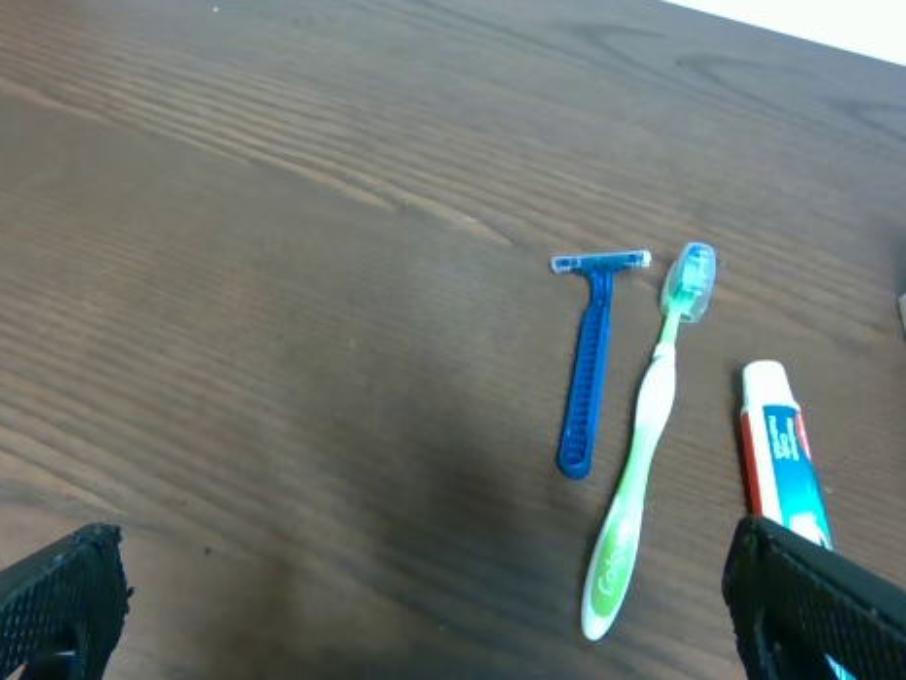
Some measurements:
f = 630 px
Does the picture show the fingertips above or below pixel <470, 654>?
Above
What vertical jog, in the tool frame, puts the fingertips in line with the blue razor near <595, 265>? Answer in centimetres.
Down 3.0cm
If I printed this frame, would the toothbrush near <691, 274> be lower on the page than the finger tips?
No
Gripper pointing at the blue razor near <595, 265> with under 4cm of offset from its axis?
No
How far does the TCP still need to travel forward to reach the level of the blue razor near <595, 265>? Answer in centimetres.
Approximately 21.0cm
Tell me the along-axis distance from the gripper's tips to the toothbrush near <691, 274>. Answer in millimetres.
Approximately 197mm
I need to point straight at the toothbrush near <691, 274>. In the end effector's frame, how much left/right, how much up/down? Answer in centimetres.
Right 12.7cm, down 3.0cm
